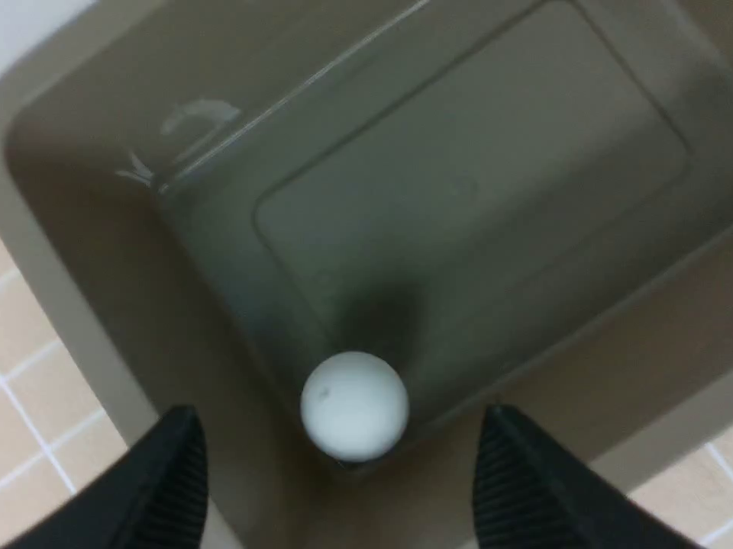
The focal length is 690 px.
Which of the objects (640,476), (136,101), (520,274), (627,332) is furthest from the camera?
(520,274)

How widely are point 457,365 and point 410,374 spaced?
2.1cm

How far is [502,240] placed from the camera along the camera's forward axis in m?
0.31

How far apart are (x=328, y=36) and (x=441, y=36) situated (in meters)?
0.06

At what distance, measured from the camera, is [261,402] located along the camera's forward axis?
0.28 m

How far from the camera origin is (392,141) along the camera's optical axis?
1.041 feet

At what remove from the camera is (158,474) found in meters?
0.09

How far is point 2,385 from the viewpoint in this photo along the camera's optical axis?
12.45 inches

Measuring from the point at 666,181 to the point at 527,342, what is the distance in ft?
0.30

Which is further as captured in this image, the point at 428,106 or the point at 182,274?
the point at 428,106

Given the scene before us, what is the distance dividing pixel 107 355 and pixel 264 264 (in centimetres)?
10.4

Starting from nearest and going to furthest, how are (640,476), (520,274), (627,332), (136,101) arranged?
(640,476) < (136,101) < (627,332) < (520,274)

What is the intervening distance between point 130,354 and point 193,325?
1.95 inches

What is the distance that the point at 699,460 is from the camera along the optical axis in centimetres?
29.9

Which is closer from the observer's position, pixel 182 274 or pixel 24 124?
pixel 24 124

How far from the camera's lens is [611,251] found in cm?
30.8

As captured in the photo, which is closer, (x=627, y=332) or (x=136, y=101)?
(x=136, y=101)

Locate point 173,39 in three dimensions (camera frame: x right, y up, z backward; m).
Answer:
(-0.066, 0.081, -0.235)

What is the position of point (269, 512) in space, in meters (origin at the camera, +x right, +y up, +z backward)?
(-0.034, -0.083, -0.236)

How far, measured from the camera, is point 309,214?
1.034ft

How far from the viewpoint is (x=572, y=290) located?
0.31 meters

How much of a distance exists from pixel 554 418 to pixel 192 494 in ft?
0.58

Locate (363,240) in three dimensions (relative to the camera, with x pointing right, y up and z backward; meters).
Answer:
(-0.002, 0.015, -0.312)
